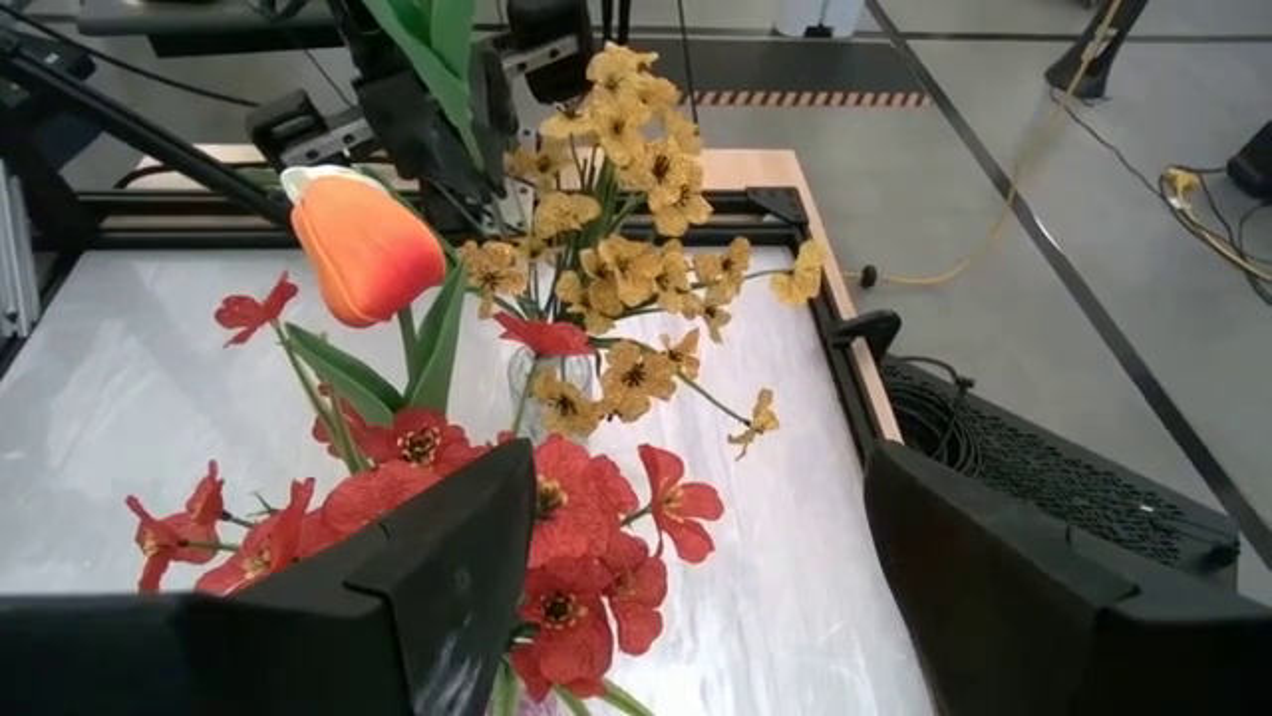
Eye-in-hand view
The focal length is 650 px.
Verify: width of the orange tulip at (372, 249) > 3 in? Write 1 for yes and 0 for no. 0
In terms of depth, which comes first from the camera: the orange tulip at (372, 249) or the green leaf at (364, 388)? The orange tulip.
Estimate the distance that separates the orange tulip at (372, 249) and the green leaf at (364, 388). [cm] 5.3 cm.
